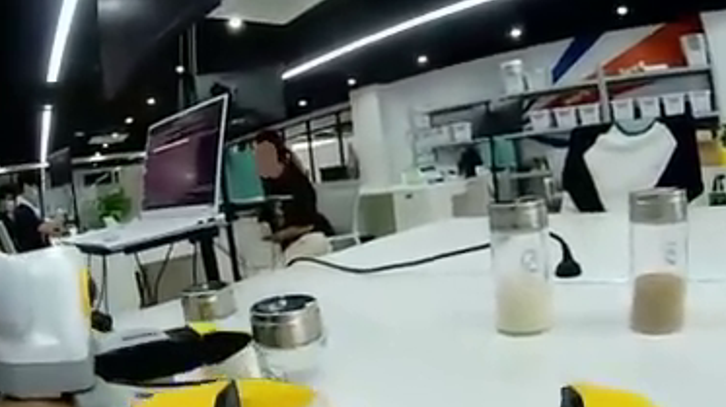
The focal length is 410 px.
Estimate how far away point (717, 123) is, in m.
3.502
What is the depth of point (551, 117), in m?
4.989
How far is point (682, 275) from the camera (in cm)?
28.9
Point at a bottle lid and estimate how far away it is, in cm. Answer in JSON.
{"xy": [664, 205], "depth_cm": 28.6}
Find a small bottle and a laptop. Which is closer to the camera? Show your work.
Small bottle: at (516, 224), depth ≈ 34.7 cm
Laptop: at (183, 148), depth ≈ 81.6 cm
Depths: 34.7 < 81.6
Closer: small bottle
